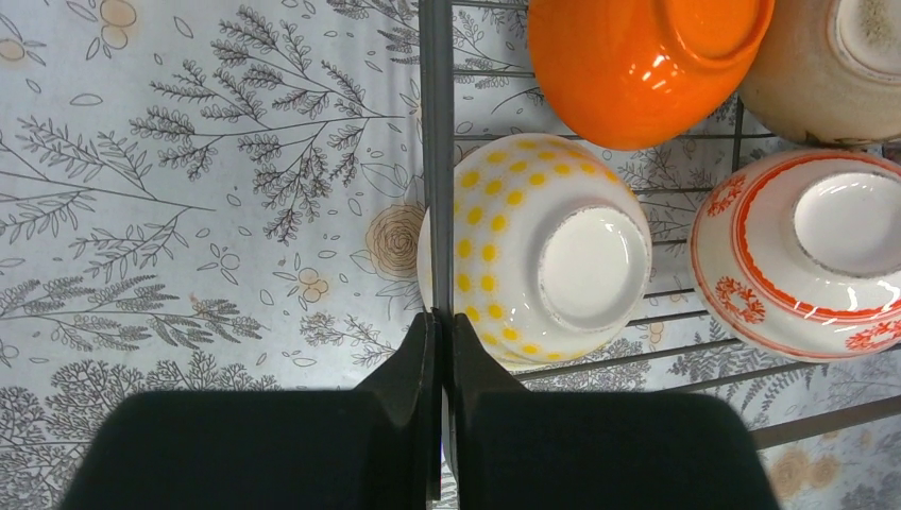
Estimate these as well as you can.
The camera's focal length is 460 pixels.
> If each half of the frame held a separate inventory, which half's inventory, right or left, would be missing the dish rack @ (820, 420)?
left
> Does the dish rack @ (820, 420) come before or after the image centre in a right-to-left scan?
before
